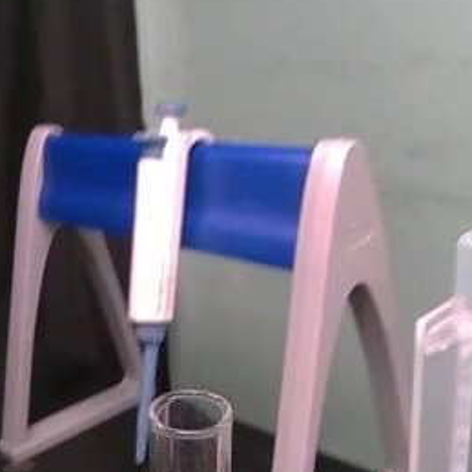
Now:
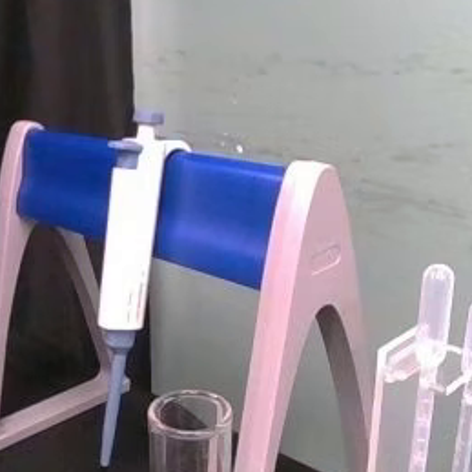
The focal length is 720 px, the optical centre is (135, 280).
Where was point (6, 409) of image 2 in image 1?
[34, 414]
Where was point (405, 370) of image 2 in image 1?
[445, 341]
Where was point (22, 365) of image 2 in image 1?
[44, 375]
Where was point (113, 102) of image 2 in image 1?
[123, 117]
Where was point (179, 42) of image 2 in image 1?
[185, 54]
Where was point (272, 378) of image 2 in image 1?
[310, 357]
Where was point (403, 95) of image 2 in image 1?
[412, 92]
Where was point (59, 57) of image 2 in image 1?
[68, 73]
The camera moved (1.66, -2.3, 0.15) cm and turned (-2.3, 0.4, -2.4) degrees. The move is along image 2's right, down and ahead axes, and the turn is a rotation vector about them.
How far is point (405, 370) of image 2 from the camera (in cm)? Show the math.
In image 1: (445, 341)
Lens distortion: small
With the camera's turn undone = (445, 341) rotated by (2.3, -0.4, 2.4) degrees = (436, 325)
Disparity in y = 325 - 370 = -45 px
Pixels from centre = 325 - 280 = 45 px
Depth = (focal length · move down - pixels from centre · move ahead) / disparity = (720 · (-2.3) - 45 · 0.15) / (-45) = (-1656 - 6.75) / (-45) = -1662.75 / (-45) = 37.0 cm
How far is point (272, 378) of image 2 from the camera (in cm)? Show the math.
In image 1: (310, 357)
Lens distortion: small
With the camera's turn undone = (310, 357) rotated by (2.3, -0.4, 2.4) degrees = (301, 335)
Disparity in y = 335 - 378 = -43 px
Pixels from centre = 335 - 280 = 55 px
Depth = (focal length · move down - pixels from centre · move ahead) / disparity = (720 · (-2.3) - 55 · 0.15) / (-43) = (-1656 - 8.25) / (-43) = -1664.25 / (-43) = 38.7 cm
